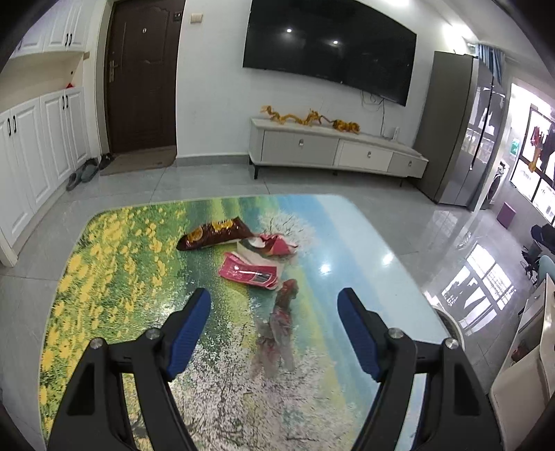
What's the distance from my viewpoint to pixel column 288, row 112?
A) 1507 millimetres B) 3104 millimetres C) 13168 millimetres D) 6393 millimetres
A)

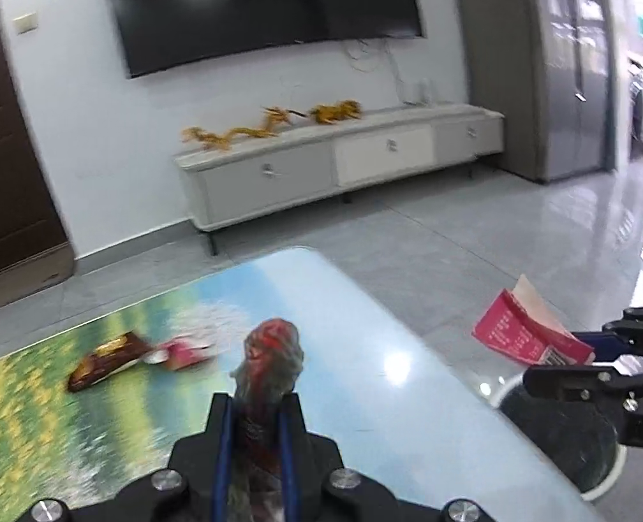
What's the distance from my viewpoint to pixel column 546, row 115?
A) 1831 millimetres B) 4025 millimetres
A)

